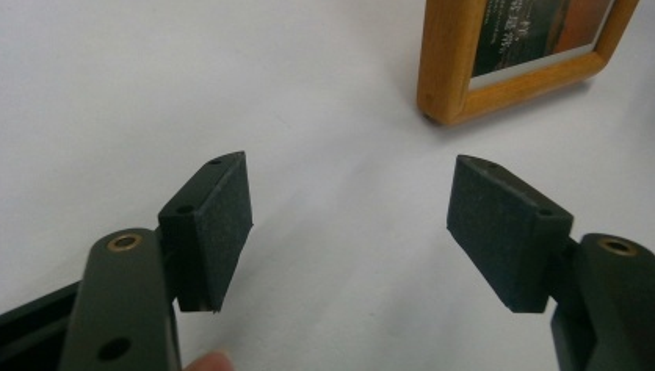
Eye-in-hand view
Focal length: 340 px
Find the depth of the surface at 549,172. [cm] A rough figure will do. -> roughly 17 centimeters
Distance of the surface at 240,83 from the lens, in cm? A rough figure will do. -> roughly 16 centimeters
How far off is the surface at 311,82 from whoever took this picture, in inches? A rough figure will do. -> roughly 7 inches
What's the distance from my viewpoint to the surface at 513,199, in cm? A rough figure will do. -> roughly 8 centimeters
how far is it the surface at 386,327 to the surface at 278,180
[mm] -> roughly 69 millimeters
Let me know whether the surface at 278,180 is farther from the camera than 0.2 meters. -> no
